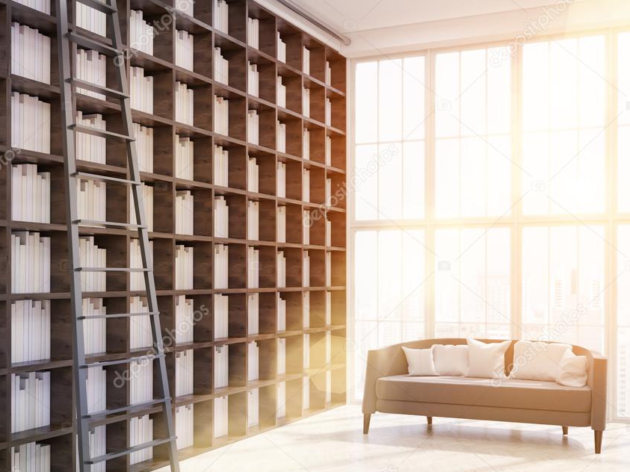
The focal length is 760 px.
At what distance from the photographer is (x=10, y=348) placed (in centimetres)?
402

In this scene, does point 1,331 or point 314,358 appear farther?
point 314,358

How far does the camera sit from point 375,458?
556 centimetres

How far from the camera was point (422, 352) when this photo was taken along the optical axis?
6893mm

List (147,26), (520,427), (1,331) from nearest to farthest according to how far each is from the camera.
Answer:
1. (1,331)
2. (147,26)
3. (520,427)

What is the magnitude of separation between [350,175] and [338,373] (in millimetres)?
2119

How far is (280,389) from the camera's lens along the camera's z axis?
6981 millimetres

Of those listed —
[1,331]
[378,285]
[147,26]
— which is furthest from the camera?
[378,285]

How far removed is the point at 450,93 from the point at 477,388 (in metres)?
3.14

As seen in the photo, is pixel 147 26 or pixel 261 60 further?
pixel 261 60

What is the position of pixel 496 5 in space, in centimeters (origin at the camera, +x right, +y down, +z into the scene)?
(169, -215, 704)

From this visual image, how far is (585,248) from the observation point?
7.20m

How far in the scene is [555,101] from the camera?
7.36 m

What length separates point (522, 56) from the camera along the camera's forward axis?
746 cm

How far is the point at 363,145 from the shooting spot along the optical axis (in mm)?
8156

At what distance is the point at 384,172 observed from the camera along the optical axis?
316 inches

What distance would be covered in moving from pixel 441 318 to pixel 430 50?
2763 millimetres

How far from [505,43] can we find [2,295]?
5.47 meters

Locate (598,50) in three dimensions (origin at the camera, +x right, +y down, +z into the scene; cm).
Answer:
(270, -177, 721)

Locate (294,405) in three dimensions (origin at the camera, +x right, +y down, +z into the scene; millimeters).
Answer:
(-191, 1598, 7168)

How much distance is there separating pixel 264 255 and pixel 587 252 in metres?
3.06

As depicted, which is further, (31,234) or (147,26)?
(147,26)

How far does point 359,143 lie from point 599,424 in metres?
3.81
